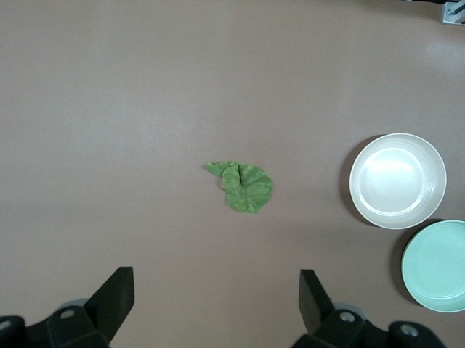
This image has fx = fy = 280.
how far is the leaf at (248,185) off the gripper line vertically in the hand cam
0.009 meters up.
tcp to the leaf at (248,185) along the approach axis, how far
~0.421 meters.
Exercise: find the lateral displacement from the fingertips to the leaf at (248,185).
0.037 meters right.
